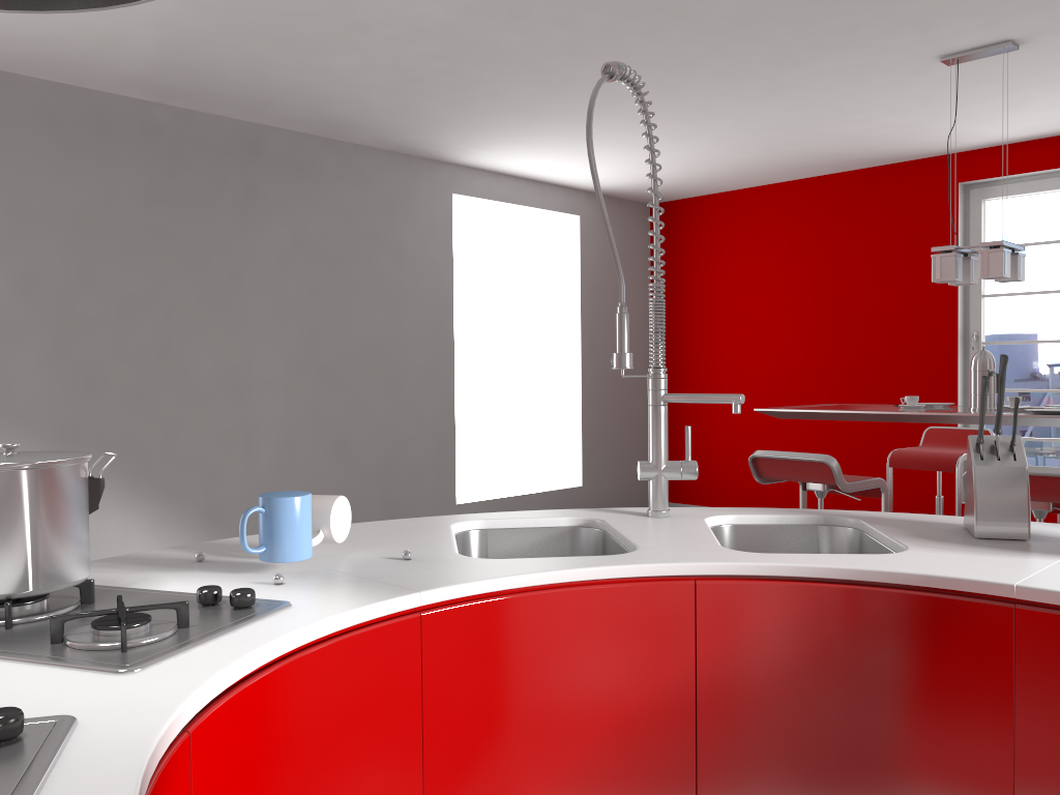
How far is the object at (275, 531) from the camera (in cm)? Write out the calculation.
Endpoints: (239, 526), (311, 526)
Real size: about 11.1 cm
Apparent size = 311 - 239 = 72 px
Focal length: about 920 px
Distance = focal length * real size / apparent size = 920 * 11.1 / 72 = 141.8 cm
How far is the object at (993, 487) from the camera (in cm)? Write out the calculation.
Endpoints: (1000, 435), (996, 539)
Real size: about 19.0 cm
Apparent size = sqrt((1000 - 996)^2 + (539 - 435)^2) = 104 px
Distance = focal length * real size / apparent size = 920 * 19.0 / 104 = 168.1 cm
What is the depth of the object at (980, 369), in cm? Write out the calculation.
Endpoints: (981, 348), (977, 412)
Real size: about 28.4 cm
Apparent size = sqrt((981 - 977)^2 + (412 - 348)^2) = 64 px
Distance = focal length * real size / apparent size = 920 * 28.4 / 64 = 408.2 cm
